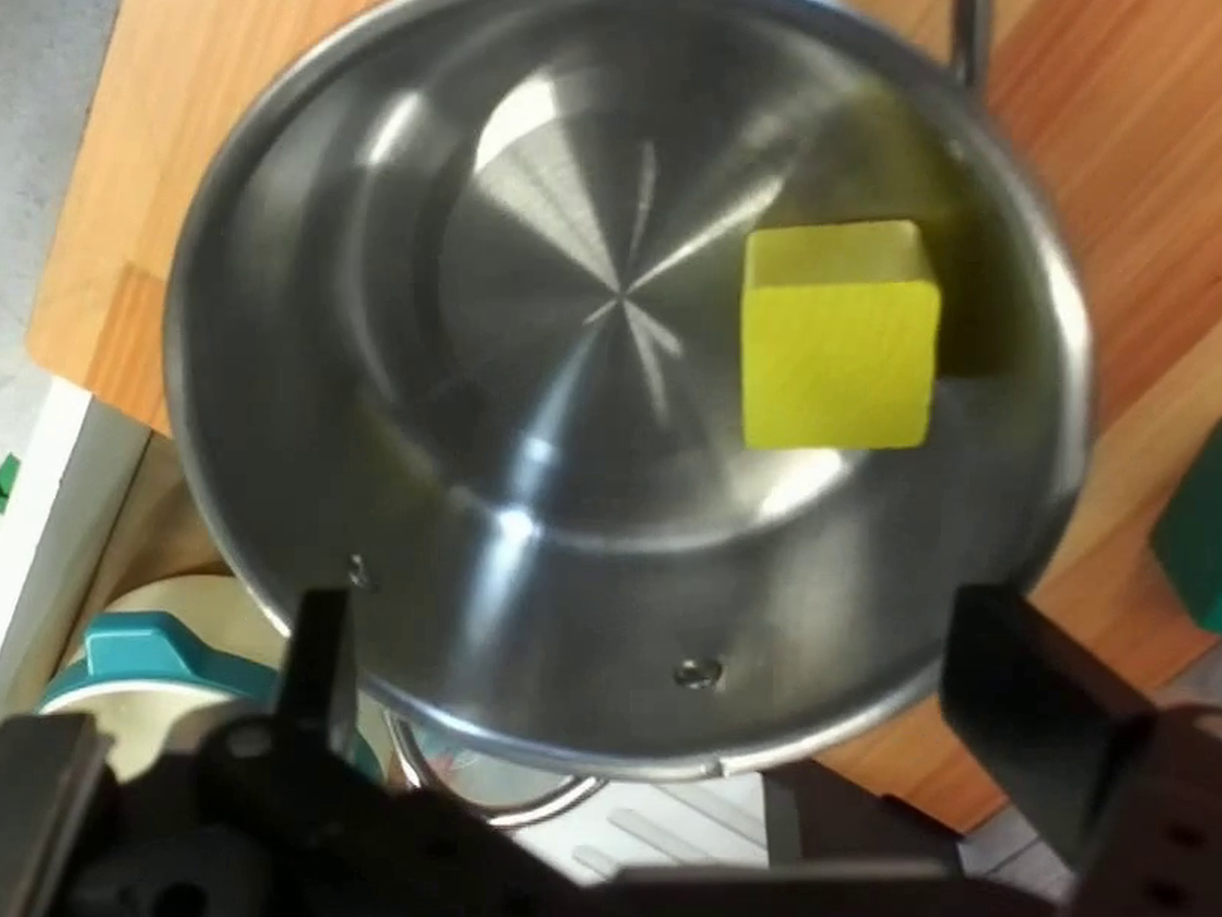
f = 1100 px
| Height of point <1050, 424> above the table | 7.2 centimetres |
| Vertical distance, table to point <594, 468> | 3.7 centimetres |
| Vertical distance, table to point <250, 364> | 6.3 centimetres |
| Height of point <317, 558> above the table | 6.8 centimetres |
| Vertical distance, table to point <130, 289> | 0.0 centimetres |
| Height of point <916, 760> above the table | 0.0 centimetres |
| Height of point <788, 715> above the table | 7.6 centimetres |
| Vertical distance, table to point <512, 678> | 7.0 centimetres |
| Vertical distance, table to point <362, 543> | 6.1 centimetres |
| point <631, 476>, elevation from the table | 3.7 centimetres |
